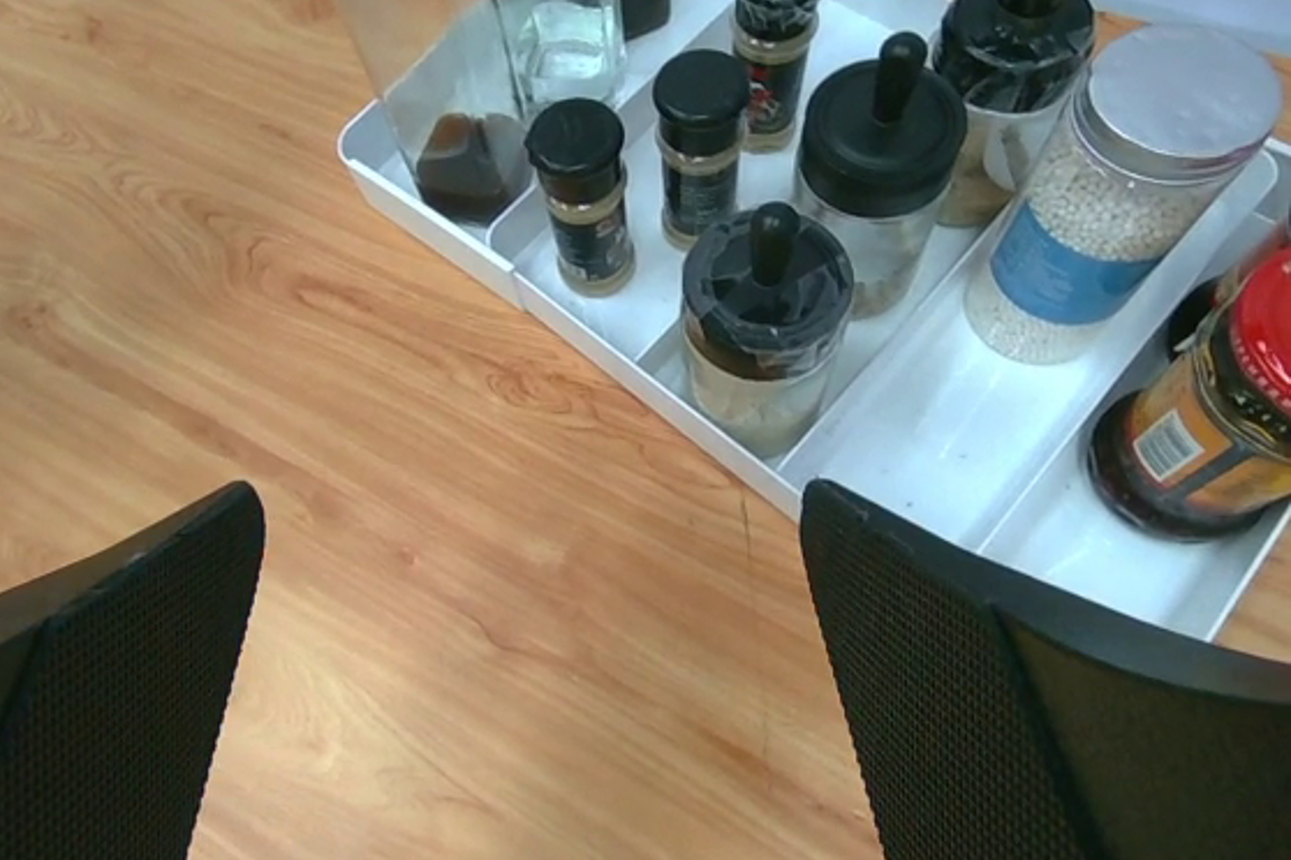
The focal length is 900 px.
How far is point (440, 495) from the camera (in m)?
0.434
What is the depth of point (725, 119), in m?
0.370
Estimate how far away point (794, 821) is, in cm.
35.4
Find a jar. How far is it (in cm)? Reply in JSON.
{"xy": [1176, 107], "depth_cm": 28.4}
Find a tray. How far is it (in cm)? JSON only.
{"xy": [954, 435], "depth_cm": 40.3}
